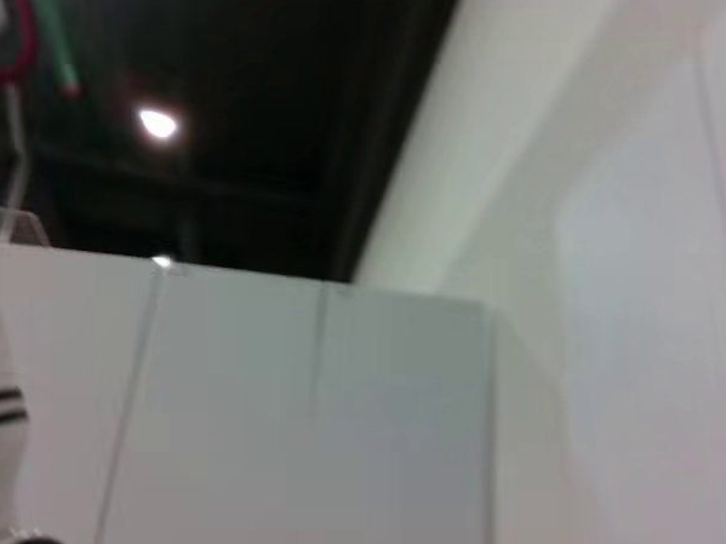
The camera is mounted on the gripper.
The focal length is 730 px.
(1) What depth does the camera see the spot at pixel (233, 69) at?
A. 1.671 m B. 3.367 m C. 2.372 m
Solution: B
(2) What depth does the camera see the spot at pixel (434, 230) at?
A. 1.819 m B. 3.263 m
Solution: A
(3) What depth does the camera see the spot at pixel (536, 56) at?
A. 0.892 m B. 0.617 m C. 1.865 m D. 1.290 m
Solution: D
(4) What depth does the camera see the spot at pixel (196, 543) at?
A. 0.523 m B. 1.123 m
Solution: B
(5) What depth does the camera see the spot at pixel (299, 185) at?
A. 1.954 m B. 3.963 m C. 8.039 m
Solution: B
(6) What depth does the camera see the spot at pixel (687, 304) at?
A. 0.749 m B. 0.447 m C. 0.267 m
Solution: A
